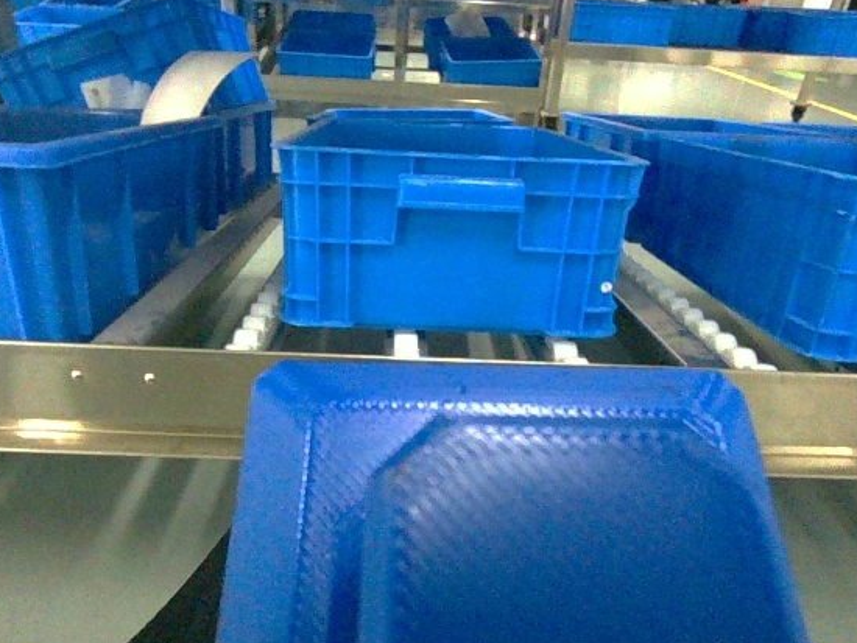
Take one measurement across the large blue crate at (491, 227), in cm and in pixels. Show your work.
Physical size ~ 28.6 cm
Endpoints: (286, 220), (620, 233)
Size in pixels = sqrt((620 - 286)**2 + (233 - 220)**2) = 334 px
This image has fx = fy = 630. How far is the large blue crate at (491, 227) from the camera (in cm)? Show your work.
Depth = focal length * physical size / size in pixels = 630 * 28.6 / 334 = 53.9 cm
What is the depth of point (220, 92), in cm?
93.6
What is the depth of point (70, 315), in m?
0.499
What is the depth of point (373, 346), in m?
0.595
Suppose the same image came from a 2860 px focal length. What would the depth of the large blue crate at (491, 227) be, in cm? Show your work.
Depth = focal length * physical size / size in pixels = 2860 * 28.6 / 334 = 244.9 cm
